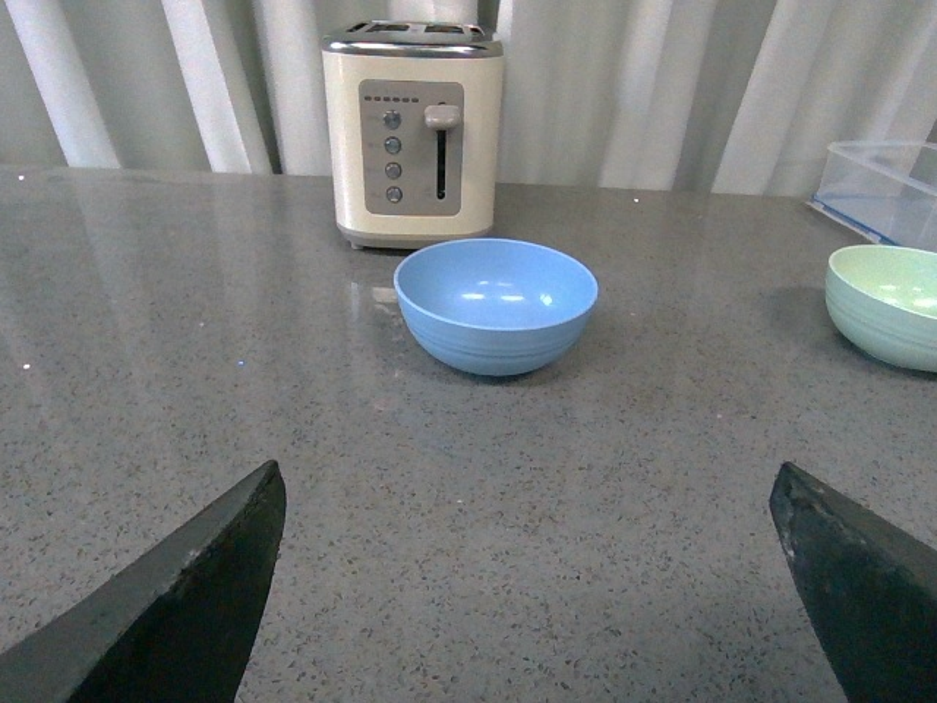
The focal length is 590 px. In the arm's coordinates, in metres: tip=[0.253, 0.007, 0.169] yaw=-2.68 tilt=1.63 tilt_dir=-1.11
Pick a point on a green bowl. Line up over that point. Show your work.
Green bowl: at (886, 303)
Spot straight below the gripper: below the image
Error right in the image ≈ 0.276 m
Error up in the image ≈ 0.281 m
Image right, in the arm's axes = (cos(yaw), sin(yaw)) = (cos(-2.68), sin(-2.68)) = (-0.895, -0.445)
Image up, in the arm's axes = (-sin(yaw), cos(yaw)) = (0.445, -0.895)
Move = error right × image right + error up × image up = 0.276 × (-0.895, -0.445) + 0.281 × (0.445, -0.895) = (-0.122, -0.374) m
Target = tip + move = (0.253, 0.007) + (-0.122, -0.374) = (0.131, -0.367) m
Distance to move = √((-0.122)² + (-0.374)²) = 0.393 m
Lined up to begin with (within 0.02 m)? 0.393 ≥ 0.02, so no
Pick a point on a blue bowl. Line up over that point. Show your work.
Blue bowl: at (497, 306)
Spot straight below the gripper: below the image
Error right in the image ≈ 0.019 m
Error up in the image ≈ 0.335 m
Image right, in the arm's axes = (cos(yaw), sin(yaw)) = (cos(-2.68), sin(-2.68)) = (-0.895, -0.445)
Image up, in the arm's axes = (-sin(yaw), cos(yaw)) = (0.445, -0.895)
Move = error right × image right + error up × image up = 0.019 × (-0.895, -0.445) + 0.335 × (0.445, -0.895) = (0.132, -0.308) m
Target = tip + move = (0.253, 0.007) + (0.132, -0.308) = (0.385, -0.301) m
Distance to move = √(0.132² + (-0.308)²) = 0.335 m
Lined up to begin with (within 0.02 m)? 0.335 ≥ 0.02, so no
